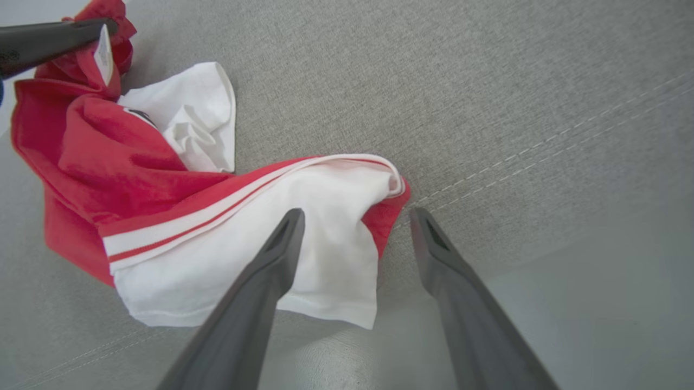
1. Find out if the white sleeve at (242, 235) is farther than 20 cm from the camera
No
2. Find out if the spot at pixel (508, 354) is farther than 3 cm from the camera
Yes
3. Find out if the spot at pixel (546, 15) is farther than 6.2 cm from the camera
Yes
4. Find out if the spot at pixel (252, 287) is farther than 4 cm from the camera
Yes
5. Find out if the spot at pixel (216, 230) is farther than 20 cm from the camera
No
6. Find out if the spot at pixel (393, 300) is farther than 8 cm from the camera
Yes
7. what is distance of the spot at pixel (86, 212) to the camera
12.5 cm
